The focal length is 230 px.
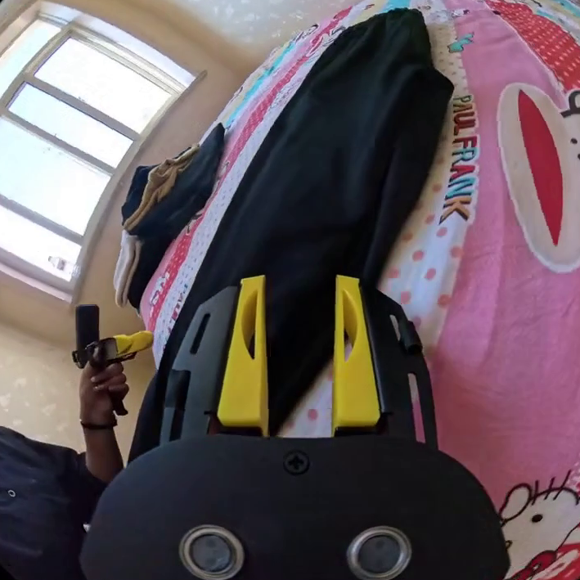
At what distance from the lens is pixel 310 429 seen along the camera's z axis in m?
0.14

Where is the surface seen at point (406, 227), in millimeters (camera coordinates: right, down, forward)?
(86, -46, 152)

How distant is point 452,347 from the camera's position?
4.16 inches

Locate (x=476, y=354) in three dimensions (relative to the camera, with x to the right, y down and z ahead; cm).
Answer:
(10.0, 3.5, 9.5)

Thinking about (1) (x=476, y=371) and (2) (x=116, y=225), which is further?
(2) (x=116, y=225)

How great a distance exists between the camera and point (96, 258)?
1.21 m

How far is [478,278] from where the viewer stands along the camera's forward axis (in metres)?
0.11

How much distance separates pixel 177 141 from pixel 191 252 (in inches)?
54.90

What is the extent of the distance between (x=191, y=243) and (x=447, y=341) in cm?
47.4

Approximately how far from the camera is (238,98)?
0.88 m

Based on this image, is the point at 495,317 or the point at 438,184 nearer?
the point at 495,317

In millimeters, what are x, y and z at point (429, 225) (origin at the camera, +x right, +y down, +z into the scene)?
(98, -45, 140)

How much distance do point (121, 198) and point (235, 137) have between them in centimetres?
114.6

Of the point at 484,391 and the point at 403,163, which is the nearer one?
the point at 484,391

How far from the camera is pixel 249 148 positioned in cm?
43.8

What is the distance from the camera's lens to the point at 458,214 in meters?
0.13

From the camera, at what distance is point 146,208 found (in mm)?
544

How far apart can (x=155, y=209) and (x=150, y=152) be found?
3.628 feet

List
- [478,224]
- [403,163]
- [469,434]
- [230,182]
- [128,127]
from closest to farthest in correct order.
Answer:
1. [469,434]
2. [478,224]
3. [403,163]
4. [230,182]
5. [128,127]

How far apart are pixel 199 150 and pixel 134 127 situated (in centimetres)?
132.7

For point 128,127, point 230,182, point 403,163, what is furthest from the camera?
point 128,127

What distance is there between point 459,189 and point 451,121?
0.299 ft

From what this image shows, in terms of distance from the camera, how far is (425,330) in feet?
0.40
